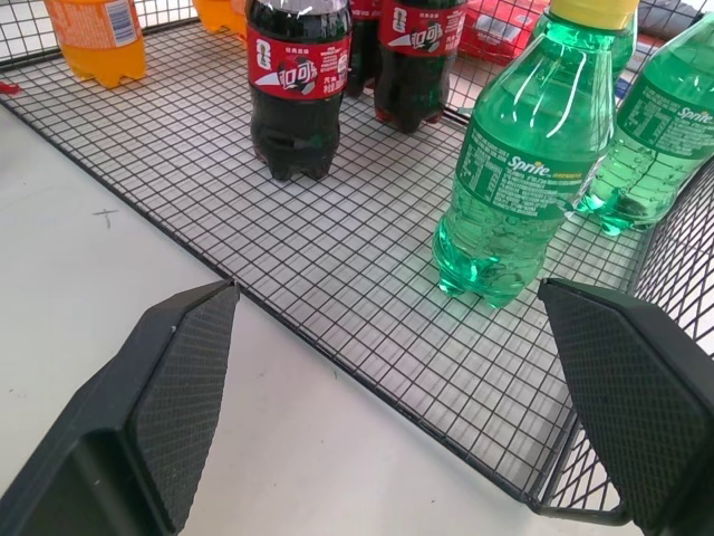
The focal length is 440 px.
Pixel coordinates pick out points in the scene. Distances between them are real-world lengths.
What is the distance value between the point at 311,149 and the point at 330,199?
0.126ft

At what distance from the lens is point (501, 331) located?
0.819 feet

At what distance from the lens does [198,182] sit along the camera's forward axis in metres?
0.307

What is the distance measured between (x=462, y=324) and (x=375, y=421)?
3.12 inches

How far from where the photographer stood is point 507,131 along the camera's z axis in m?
0.185

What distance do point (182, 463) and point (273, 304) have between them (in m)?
0.174

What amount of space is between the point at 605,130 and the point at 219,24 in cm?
38.8

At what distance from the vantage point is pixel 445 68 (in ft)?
1.105

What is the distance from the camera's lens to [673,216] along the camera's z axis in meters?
0.320

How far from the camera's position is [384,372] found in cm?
22.2

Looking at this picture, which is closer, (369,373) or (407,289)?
(369,373)

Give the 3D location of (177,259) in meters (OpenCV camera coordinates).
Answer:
(-0.101, -0.004, 0.256)

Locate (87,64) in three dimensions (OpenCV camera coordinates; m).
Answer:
(-0.206, -0.158, 0.339)

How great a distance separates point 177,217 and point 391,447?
191 mm

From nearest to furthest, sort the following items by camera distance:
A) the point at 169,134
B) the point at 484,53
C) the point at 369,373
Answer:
the point at 369,373, the point at 169,134, the point at 484,53

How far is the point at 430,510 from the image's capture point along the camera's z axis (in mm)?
181

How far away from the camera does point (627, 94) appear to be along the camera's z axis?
0.889 ft

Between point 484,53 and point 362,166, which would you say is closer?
point 362,166

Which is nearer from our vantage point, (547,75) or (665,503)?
(665,503)

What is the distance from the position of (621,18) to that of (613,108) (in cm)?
3.8

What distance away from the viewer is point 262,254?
26.8 cm

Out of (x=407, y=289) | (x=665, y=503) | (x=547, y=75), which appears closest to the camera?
(x=665, y=503)

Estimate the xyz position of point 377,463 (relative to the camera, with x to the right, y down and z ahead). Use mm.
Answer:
(12, 86, 191)
